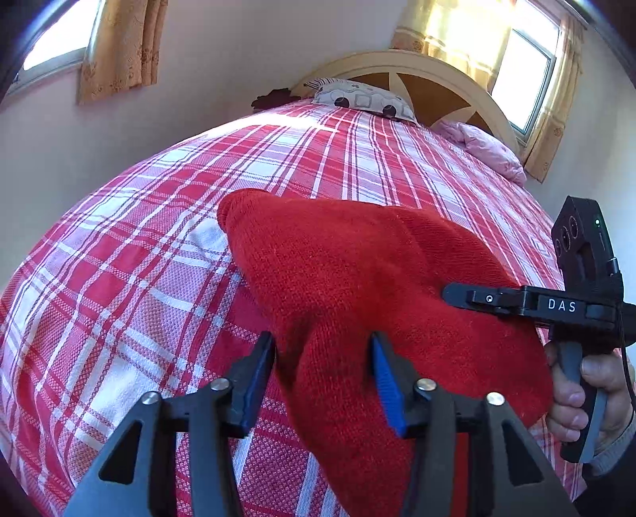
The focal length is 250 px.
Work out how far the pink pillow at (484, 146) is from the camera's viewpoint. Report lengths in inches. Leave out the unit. 40.0
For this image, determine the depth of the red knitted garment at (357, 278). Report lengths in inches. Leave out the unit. 4.6
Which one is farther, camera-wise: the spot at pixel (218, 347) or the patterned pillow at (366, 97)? patterned pillow at (366, 97)
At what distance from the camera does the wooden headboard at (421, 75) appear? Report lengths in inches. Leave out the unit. 45.5
